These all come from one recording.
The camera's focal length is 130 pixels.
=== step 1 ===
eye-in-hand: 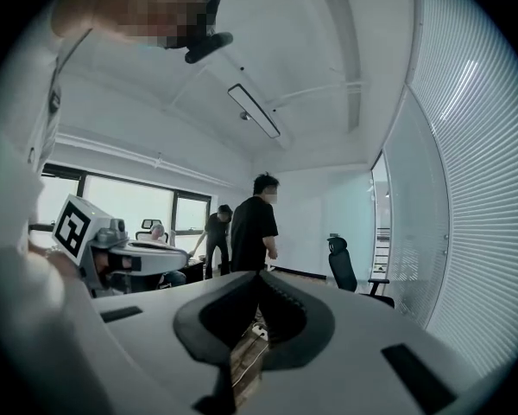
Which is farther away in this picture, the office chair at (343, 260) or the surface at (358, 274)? surface at (358, 274)
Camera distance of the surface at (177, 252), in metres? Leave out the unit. 0.15
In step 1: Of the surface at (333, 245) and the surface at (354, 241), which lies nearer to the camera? surface at (333, 245)
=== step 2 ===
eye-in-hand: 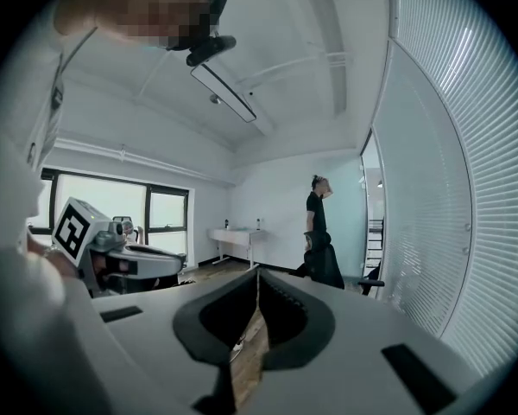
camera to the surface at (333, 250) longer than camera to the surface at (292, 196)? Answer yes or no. no
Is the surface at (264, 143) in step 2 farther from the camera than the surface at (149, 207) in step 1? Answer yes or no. yes
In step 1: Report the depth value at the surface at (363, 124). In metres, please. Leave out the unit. 1.90
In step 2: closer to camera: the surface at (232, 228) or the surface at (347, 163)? surface at (347, 163)
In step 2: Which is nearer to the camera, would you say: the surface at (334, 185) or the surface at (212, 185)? surface at (334, 185)
